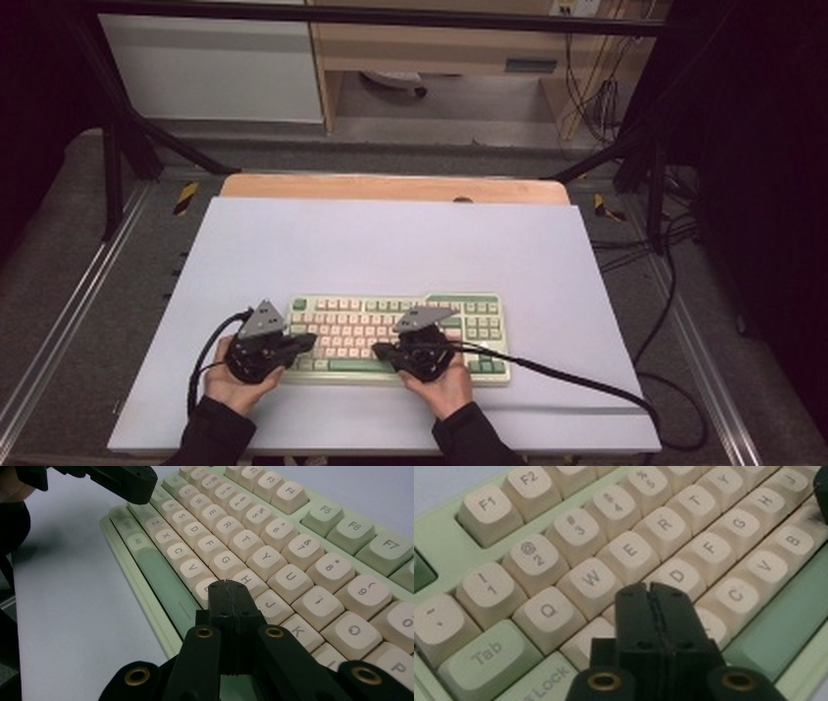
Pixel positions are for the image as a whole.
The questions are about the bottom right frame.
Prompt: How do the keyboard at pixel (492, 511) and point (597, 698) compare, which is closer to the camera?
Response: point (597, 698)

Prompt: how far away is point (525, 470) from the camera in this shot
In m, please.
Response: roughly 0.152 m

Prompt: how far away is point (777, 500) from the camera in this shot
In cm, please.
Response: roughly 16.9 cm

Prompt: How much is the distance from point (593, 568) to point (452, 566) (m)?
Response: roughly 0.050 m

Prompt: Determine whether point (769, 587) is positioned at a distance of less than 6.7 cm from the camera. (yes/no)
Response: no

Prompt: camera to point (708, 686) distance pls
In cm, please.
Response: roughly 6.9 cm

